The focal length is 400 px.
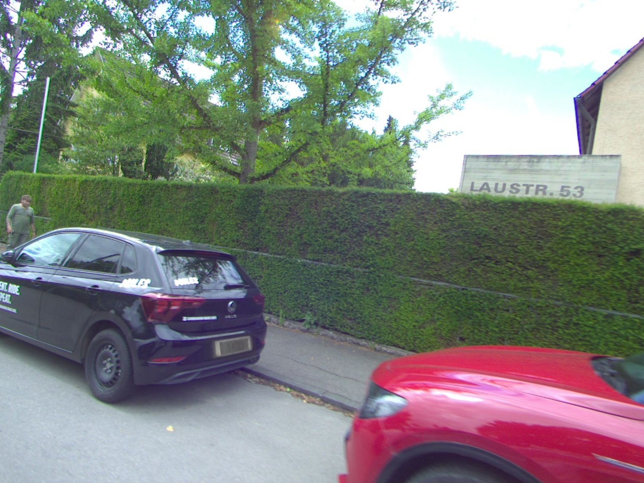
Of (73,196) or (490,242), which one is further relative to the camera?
(73,196)

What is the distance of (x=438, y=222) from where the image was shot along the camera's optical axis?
222 inches

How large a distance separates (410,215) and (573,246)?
2085 mm

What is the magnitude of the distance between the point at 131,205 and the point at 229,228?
3.30m

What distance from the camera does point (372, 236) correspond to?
6147 mm

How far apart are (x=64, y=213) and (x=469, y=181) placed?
37.6ft

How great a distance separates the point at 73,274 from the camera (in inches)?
150

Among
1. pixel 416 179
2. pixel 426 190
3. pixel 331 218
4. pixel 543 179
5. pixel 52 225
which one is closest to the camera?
pixel 426 190

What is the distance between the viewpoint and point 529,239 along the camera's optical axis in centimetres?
498

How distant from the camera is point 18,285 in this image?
4172 mm

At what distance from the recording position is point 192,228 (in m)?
8.44

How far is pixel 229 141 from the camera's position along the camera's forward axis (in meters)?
7.94

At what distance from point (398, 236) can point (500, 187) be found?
6.28 meters

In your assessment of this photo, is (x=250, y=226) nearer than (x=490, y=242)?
No

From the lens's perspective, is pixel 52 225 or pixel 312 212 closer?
pixel 312 212

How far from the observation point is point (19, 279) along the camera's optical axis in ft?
13.7

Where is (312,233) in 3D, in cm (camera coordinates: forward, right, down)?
(675, -17, -13)

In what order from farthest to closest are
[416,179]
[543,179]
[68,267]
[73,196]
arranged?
[416,179] > [73,196] > [543,179] > [68,267]

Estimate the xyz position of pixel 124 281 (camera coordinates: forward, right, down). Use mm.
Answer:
(3529, -1747, 347)

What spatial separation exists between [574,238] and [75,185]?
456 inches

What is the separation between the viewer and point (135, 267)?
3575mm

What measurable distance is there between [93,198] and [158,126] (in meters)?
3.55

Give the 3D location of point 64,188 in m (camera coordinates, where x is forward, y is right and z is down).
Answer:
(11.19, -7.17, -1.40)
